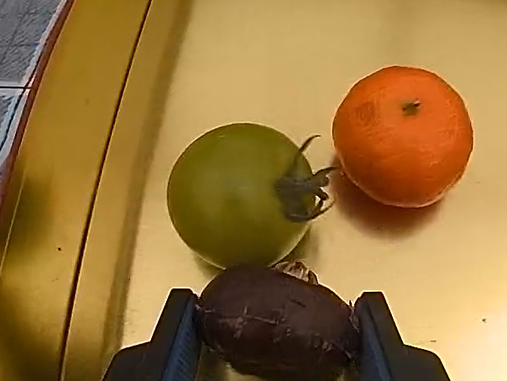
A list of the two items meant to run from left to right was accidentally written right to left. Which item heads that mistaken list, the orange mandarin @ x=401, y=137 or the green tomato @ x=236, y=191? the orange mandarin
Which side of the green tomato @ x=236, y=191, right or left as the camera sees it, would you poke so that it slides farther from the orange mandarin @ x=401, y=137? right
